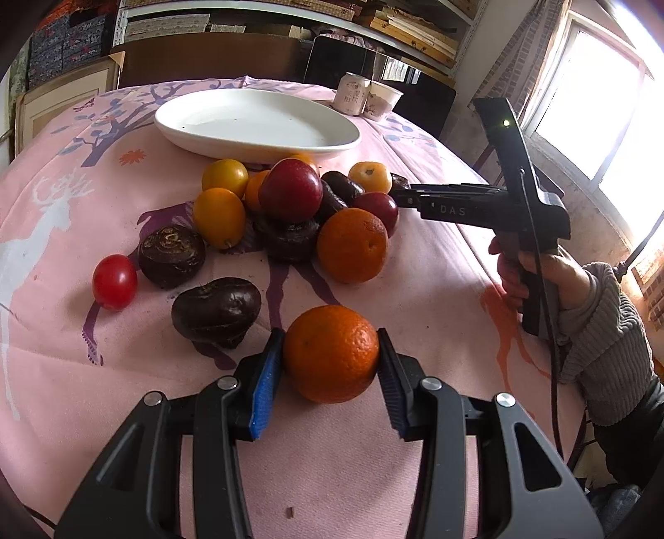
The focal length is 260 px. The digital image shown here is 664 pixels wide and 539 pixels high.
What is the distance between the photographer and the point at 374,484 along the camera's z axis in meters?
0.091

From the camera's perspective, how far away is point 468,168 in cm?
43.2

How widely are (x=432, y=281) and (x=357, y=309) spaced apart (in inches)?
3.04

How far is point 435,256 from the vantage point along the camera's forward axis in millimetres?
218

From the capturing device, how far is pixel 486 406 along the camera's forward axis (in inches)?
2.56

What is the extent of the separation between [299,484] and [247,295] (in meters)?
0.090

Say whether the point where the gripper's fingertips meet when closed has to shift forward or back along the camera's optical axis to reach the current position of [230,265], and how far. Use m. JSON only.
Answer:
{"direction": "forward", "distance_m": 0.021}

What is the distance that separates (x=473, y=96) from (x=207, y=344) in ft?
5.826

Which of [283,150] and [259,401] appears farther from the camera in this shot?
[283,150]

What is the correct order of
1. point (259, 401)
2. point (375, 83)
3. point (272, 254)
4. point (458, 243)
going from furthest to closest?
point (375, 83) > point (458, 243) > point (272, 254) > point (259, 401)

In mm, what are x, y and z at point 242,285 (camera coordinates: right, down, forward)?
(-38, 5, 107)

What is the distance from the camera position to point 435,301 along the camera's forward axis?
18.1 centimetres

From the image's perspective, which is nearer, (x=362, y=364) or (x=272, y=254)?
(x=362, y=364)

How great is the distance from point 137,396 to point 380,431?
0.122m

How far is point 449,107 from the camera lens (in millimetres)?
1224

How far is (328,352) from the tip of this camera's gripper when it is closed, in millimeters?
38

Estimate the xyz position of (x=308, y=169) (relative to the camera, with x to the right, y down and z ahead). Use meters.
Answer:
(-0.011, -0.060, 0.140)

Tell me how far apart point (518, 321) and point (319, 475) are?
8.75 inches

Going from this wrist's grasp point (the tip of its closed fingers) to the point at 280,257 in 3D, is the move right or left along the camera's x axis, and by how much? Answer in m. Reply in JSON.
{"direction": "left", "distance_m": 0.029}

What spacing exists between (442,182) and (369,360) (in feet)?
1.108

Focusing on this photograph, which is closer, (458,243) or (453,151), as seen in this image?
(458,243)

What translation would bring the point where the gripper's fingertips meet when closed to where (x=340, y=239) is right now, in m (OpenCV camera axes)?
(0.007, -0.054, 0.015)

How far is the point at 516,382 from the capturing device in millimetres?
150

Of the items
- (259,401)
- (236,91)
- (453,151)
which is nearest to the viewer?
(259,401)

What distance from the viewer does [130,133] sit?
0.216 meters

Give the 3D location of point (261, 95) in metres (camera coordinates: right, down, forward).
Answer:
(-0.108, -0.286, 0.328)

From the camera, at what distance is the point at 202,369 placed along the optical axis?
0.353ft
